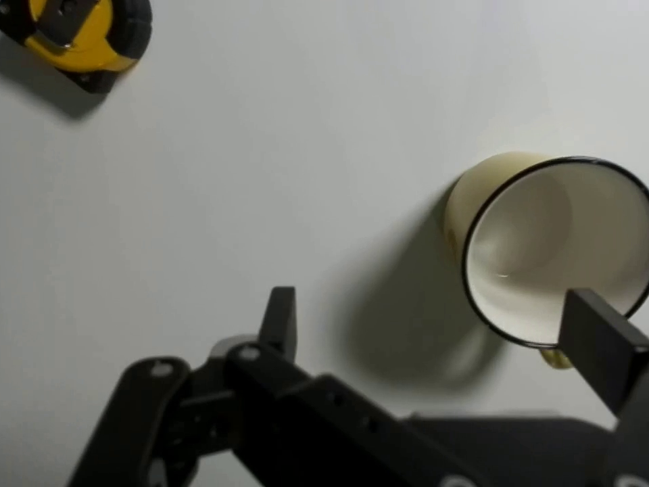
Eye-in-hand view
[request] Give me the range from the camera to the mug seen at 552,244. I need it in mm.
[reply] Roughly 312 mm
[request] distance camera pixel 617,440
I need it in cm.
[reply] Roughly 7.8 cm
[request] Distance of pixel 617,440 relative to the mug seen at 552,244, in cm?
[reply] Roughly 25.7 cm
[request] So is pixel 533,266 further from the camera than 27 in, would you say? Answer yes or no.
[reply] No
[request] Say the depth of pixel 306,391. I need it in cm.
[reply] Roughly 9.5 cm
